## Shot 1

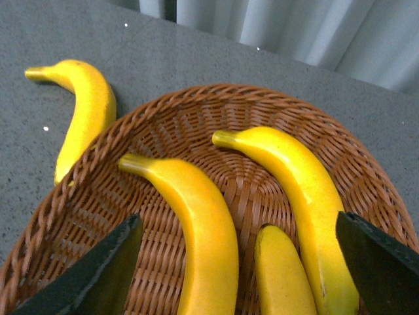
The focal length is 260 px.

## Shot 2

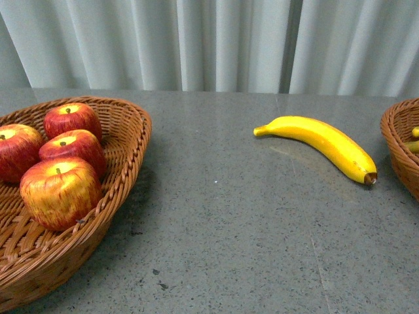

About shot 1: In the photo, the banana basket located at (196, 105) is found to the left of the gripper.
